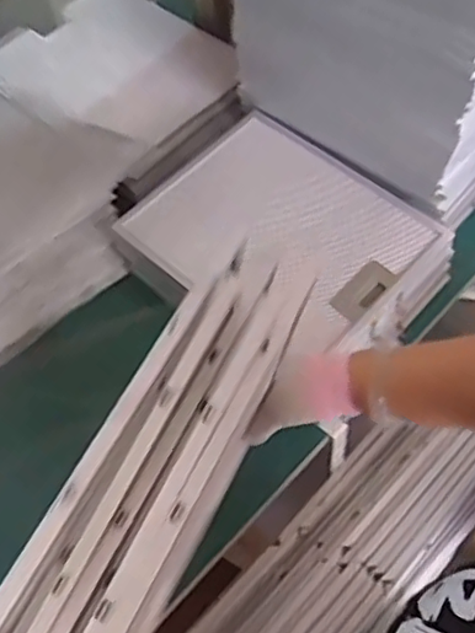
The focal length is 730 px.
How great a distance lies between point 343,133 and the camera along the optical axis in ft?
3.008

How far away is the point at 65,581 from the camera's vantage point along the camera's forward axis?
0.380 m

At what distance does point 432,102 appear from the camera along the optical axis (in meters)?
0.804

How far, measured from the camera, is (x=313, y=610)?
91.3cm

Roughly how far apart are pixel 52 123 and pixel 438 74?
21.76 inches

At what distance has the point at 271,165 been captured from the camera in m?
0.982

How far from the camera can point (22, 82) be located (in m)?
1.181

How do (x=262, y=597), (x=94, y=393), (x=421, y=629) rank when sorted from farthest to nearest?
(x=94, y=393), (x=262, y=597), (x=421, y=629)

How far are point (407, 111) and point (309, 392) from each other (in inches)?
15.33

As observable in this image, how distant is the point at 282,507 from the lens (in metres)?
1.299

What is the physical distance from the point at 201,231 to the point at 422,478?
0.433 metres

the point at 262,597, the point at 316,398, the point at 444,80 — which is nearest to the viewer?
the point at 316,398

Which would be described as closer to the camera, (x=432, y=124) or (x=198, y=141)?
(x=432, y=124)

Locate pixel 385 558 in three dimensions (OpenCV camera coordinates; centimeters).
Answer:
(18.7, 30.6, 92.8)

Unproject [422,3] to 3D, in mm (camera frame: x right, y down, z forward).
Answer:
(185, -314, 720)

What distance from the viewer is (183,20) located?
1178 mm

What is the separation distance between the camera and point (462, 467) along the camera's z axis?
958mm

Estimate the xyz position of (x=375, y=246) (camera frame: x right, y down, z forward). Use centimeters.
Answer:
(17.6, -9.0, 92.7)

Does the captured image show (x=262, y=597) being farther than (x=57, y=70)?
No

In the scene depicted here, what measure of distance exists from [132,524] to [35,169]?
67.8 centimetres

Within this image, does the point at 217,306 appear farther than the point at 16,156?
No

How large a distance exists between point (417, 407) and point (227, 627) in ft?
1.520

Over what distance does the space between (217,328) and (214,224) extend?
1.721ft
